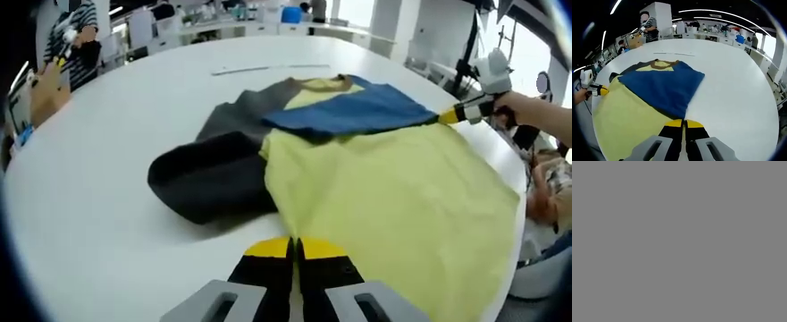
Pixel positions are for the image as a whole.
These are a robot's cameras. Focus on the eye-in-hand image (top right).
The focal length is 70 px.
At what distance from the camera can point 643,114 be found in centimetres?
12.3

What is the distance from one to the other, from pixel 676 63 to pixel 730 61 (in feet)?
0.832

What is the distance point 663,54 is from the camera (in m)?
0.365

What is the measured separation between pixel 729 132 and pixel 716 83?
12.5 centimetres

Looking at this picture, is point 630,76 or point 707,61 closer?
point 630,76

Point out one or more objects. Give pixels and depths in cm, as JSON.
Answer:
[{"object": "blue sleeve", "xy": [662, 87], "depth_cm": 15.9}, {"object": "brown collar", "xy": [664, 64], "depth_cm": 26.5}]

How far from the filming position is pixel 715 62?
26.2 cm

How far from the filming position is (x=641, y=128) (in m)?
0.103

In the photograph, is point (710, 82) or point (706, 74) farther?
point (706, 74)

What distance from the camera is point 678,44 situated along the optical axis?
527 mm

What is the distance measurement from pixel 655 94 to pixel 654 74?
0.068m

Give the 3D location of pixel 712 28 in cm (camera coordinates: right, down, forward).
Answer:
(194.9, -384.4, 326.7)

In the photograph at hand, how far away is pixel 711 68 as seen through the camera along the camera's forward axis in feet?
0.756

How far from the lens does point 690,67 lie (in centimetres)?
22.2

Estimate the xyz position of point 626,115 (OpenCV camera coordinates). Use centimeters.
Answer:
(-13.3, 6.8, 11.9)

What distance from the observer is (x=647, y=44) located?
82.3 cm

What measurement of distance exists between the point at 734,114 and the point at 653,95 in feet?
0.582

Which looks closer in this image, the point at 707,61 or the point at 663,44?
the point at 707,61
